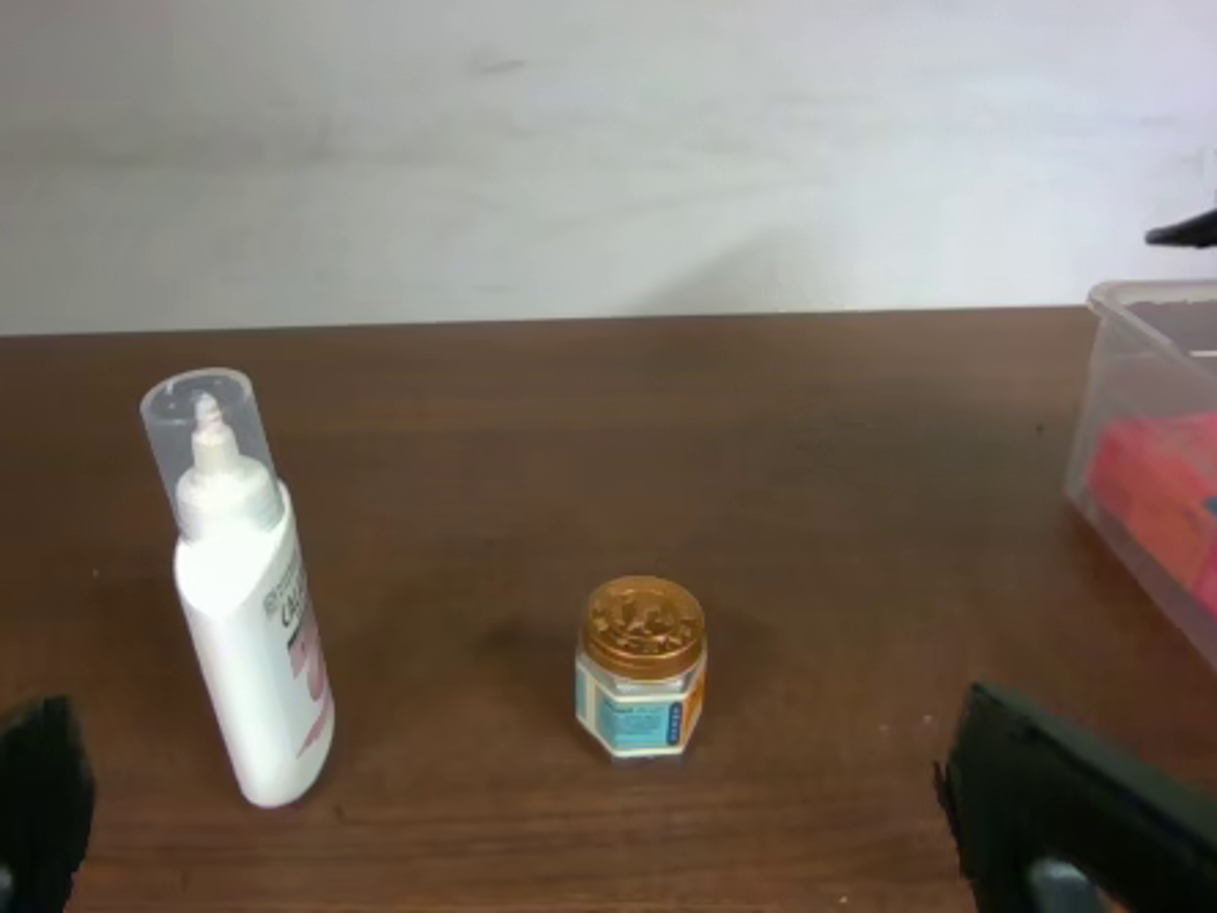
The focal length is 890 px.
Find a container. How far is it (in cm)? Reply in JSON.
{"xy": [1215, 486], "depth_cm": 31.8}
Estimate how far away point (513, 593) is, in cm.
37.8
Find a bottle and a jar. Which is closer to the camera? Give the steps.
Bottle: pixel (239, 566), depth ≈ 24.0 cm
Jar: pixel (642, 637), depth ≈ 28.3 cm
Compare the depths: 24.0 < 28.3
Closer: bottle
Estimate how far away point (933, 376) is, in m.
0.535
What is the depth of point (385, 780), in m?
0.297
